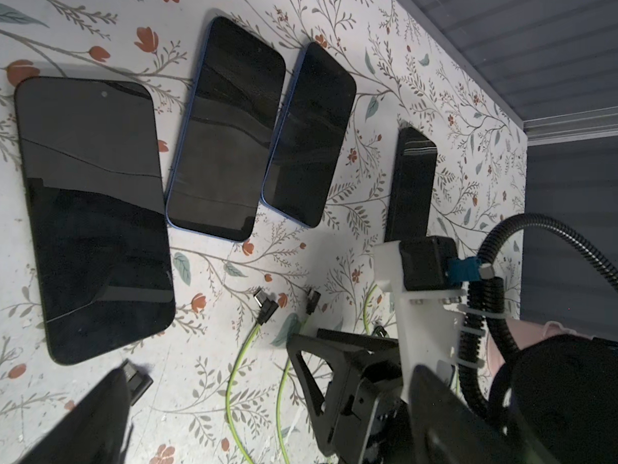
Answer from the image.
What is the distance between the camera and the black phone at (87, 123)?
Its depth is about 191 millimetres.
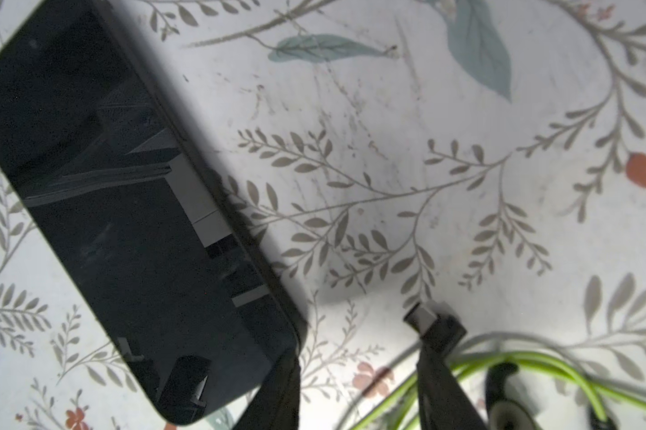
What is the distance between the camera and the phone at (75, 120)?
Its depth is about 111 millimetres.
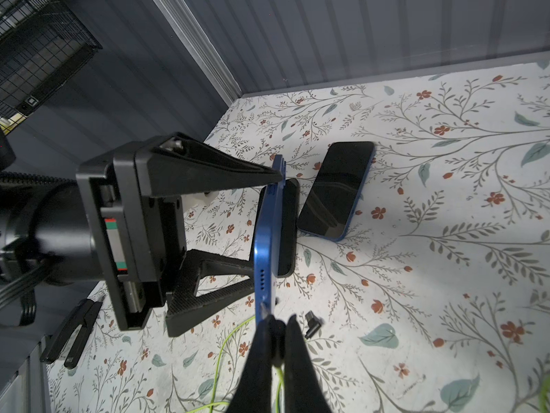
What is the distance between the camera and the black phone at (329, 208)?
Its depth is about 307 millimetres.
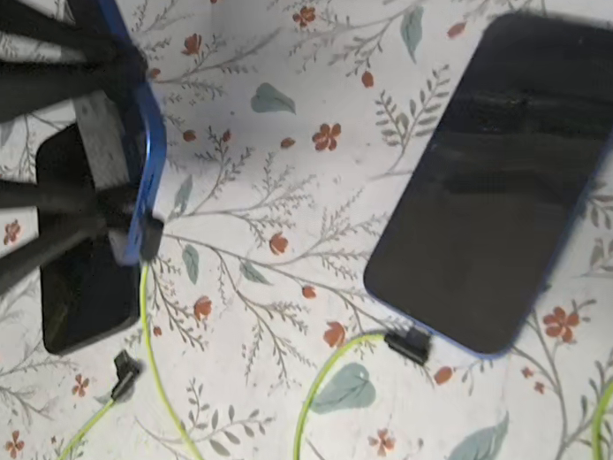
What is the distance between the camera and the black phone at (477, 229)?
Its depth is about 264 millimetres.
